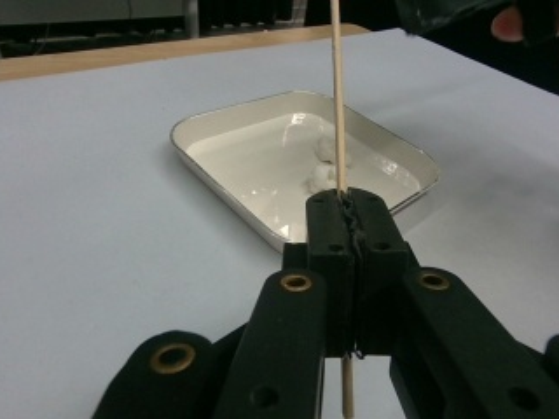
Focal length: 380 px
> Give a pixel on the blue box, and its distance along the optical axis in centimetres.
This photo doesn't show any blue box.
> Between the white tray at (200, 131) and pixel (554, 262), which is nearer the lens?
Pixel (554, 262).
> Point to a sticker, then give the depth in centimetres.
I can't see the sticker here.
